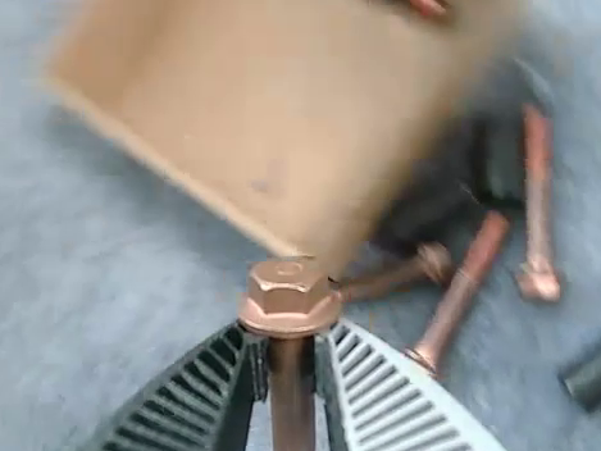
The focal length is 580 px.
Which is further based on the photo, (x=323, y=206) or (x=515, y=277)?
(x=323, y=206)

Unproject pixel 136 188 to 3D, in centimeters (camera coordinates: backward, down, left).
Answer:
(-29.5, -1.8, 8.3)

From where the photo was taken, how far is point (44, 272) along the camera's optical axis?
30.3cm

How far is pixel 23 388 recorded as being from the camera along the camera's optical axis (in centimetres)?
29.1

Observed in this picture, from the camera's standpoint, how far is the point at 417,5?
258 mm

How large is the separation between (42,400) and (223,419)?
0.23 metres

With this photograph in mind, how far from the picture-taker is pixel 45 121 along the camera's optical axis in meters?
0.32

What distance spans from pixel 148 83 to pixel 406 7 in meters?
0.13

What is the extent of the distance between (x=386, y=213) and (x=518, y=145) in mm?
58

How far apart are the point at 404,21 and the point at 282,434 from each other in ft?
0.66

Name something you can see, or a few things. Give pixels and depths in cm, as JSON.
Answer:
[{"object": "bolt", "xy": [290, 306], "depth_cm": 11.5}]

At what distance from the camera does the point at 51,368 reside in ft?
0.95

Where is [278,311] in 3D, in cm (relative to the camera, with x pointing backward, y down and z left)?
(-11.6, 1.7, 0.4)

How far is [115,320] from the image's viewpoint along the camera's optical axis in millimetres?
283

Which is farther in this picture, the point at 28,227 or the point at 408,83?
the point at 28,227

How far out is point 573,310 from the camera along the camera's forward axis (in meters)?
0.22

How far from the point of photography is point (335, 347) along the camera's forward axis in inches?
4.31
